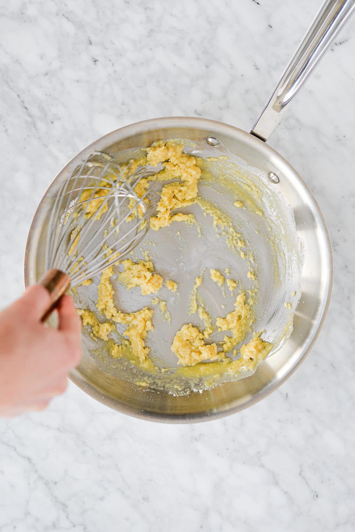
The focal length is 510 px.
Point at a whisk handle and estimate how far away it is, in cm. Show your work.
Pixel: (54, 288)
Endpoints: (44, 321), (58, 270)
Size in the image = √((58 − 44)² + (321 − 270)²) = 53 px
True size ≈ 3.5 cm
Distance = focal length × true size / size in the image = 510 × 3.5 / 53 = 33.7 cm
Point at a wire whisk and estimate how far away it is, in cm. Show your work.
Pixel: (94, 222)
Endpoints: (43, 320), (127, 165)
Size in the image = √((127 − 43)² + (320 − 165)²) = 176 px
True size ≈ 15.9 cm
Distance = focal length × true size / size in the image = 510 × 15.9 / 176 = 46.1 cm
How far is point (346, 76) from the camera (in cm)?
47.5
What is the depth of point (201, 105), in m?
0.477
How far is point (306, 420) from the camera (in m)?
0.498
